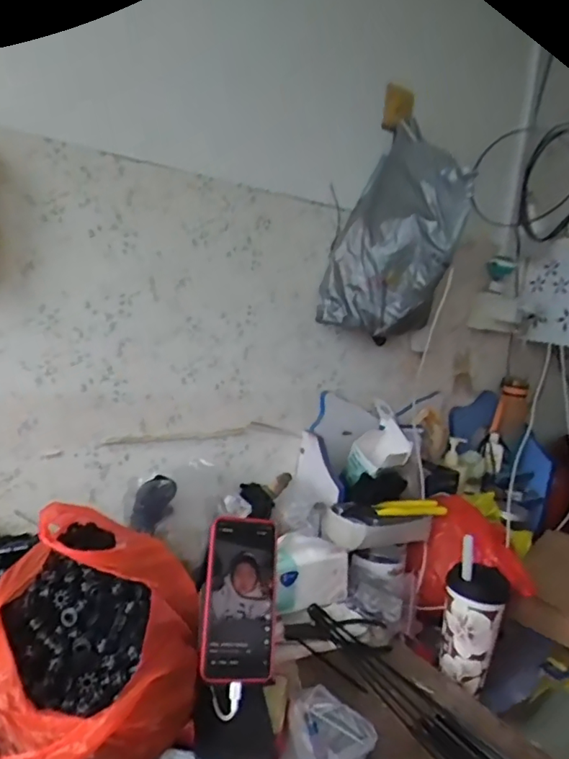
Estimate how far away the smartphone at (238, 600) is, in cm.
57.7
